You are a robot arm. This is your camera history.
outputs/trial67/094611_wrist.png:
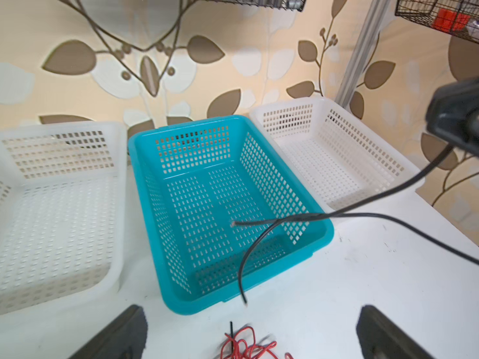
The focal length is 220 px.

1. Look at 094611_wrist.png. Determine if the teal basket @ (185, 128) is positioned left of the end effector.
Yes.
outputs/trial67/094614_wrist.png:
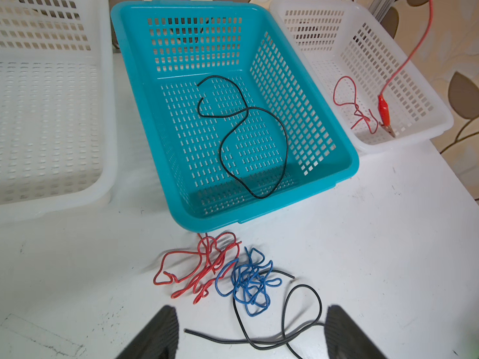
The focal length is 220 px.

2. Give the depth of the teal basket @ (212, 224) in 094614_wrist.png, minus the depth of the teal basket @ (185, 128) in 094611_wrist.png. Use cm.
-24.6
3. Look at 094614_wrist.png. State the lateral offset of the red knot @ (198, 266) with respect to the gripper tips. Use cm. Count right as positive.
-6.9
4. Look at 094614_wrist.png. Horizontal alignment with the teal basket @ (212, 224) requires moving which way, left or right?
left
